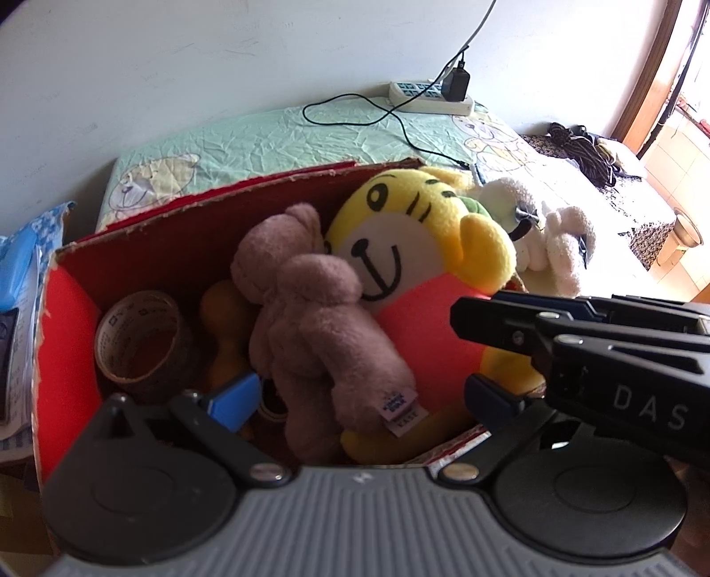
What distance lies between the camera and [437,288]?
174 millimetres

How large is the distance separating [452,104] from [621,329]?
0.619m

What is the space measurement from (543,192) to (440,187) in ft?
1.252

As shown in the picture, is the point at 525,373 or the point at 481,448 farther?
the point at 525,373

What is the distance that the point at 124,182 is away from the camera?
1.262 ft

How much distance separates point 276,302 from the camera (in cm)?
18.4

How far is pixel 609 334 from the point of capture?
71 mm

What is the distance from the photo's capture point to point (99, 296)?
0.202m

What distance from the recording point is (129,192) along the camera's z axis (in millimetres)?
373

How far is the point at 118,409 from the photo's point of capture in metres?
0.074

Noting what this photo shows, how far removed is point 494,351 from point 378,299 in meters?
0.071

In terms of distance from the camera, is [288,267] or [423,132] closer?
[288,267]

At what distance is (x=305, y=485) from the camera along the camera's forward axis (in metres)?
0.054

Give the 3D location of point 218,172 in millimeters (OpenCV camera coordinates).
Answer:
(-203, -169, 404)

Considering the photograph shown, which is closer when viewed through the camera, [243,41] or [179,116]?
[243,41]

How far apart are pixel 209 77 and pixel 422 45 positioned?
0.414 m

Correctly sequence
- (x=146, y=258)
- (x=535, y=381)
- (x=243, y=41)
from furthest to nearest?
(x=243, y=41) → (x=146, y=258) → (x=535, y=381)

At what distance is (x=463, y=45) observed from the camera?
1.629 feet

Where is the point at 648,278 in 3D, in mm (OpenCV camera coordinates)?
(457, -26, 385)

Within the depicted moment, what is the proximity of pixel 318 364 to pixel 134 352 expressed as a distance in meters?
0.197

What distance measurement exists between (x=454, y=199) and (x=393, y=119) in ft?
1.427

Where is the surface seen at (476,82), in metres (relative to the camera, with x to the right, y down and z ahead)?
(0.270, -0.512, 0.644)

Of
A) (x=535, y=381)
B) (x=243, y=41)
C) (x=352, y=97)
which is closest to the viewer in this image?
(x=535, y=381)
